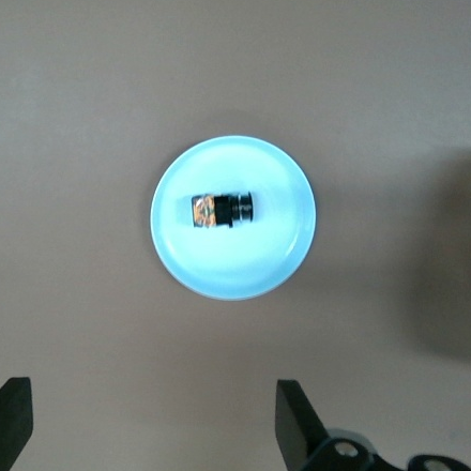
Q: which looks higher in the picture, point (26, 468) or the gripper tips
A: the gripper tips
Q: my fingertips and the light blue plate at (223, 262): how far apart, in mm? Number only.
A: 336
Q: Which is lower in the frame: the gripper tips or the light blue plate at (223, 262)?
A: the gripper tips
